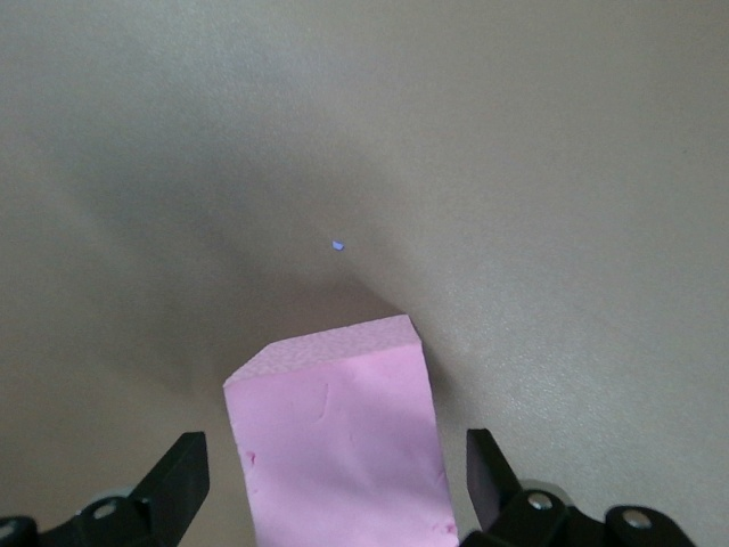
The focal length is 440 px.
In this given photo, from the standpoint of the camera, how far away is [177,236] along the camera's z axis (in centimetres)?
18.8

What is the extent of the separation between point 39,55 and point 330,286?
16.0cm

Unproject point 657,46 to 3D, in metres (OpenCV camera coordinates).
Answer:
(0.120, -0.095, 0.181)

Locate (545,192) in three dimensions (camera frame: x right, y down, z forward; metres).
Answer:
(0.074, -0.035, 0.183)

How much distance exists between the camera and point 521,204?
0.184 m

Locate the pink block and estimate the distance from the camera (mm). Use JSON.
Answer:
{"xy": [337, 446], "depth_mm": 128}

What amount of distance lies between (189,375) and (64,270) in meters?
0.071

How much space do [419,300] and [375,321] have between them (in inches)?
0.84

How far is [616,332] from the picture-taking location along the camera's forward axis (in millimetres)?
184

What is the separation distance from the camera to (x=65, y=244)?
0.189 metres

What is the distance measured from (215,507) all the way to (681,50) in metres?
0.276

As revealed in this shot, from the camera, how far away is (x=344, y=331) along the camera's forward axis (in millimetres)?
178

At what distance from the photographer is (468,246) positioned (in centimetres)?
18.5

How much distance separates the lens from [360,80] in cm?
18.4

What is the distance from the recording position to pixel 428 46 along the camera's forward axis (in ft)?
0.601
